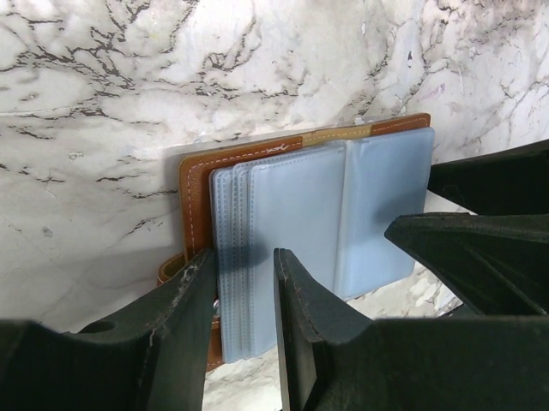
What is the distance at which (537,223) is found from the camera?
148 mm

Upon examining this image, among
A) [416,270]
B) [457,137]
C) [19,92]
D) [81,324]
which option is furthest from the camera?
[416,270]

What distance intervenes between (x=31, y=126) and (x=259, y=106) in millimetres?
81

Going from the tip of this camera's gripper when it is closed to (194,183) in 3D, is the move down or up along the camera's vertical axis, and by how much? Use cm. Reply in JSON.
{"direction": "up", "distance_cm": 2.9}

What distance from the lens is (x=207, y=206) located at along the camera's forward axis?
0.14m

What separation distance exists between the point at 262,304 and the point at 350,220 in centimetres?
6.0

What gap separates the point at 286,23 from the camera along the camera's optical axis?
0.15 metres

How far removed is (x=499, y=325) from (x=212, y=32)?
12.6 centimetres

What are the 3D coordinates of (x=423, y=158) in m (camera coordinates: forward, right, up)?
(0.208, 0.082, 0.026)

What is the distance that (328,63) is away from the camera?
0.540ft

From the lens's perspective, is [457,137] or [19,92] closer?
[19,92]

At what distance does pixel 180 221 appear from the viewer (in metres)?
0.15

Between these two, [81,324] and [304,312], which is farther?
[81,324]

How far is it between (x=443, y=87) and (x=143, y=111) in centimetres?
17.9

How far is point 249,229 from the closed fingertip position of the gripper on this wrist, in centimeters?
1.1

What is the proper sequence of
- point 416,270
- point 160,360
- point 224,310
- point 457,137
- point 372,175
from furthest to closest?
point 416,270, point 457,137, point 372,175, point 224,310, point 160,360

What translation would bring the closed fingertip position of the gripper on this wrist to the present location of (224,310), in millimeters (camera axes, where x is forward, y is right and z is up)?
(9, -10, -24)

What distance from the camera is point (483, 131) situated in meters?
0.27

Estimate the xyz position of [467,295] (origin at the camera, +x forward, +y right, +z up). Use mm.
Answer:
(179, 92, -43)

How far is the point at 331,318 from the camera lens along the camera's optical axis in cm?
7.8

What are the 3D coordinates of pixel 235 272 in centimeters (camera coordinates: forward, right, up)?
(15.4, -1.6, -2.8)

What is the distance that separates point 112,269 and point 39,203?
3.5cm

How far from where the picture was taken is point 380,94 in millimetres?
191

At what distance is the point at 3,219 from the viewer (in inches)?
4.30

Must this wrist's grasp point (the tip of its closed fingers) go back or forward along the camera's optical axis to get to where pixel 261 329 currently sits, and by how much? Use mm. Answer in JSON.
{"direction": "forward", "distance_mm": 23}

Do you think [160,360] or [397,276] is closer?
[160,360]

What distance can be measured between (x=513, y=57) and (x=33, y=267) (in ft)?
1.01
